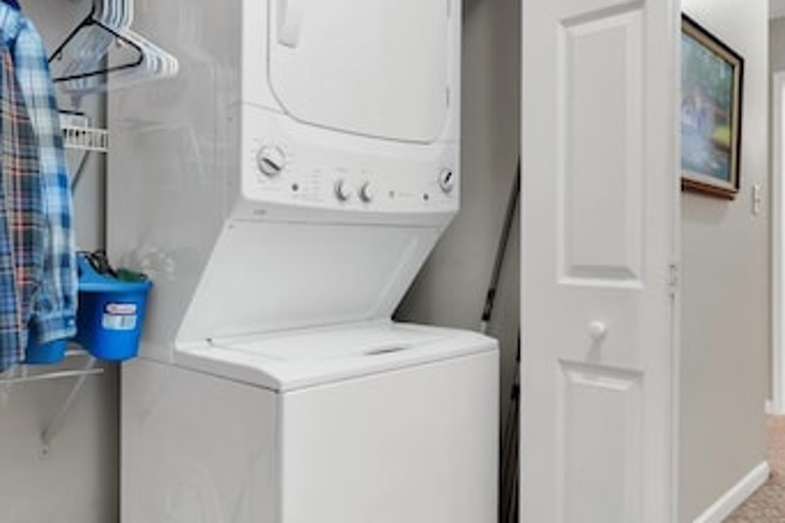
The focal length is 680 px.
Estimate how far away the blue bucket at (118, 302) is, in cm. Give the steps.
Edge pixels: (105, 258), (105, 362)
Actual size ≈ 23.0 cm
Size in the image = 362 - 258 = 104 px
Depth = focal length * actual size / size in the image = 680 * 23.0 / 104 = 150.4 cm
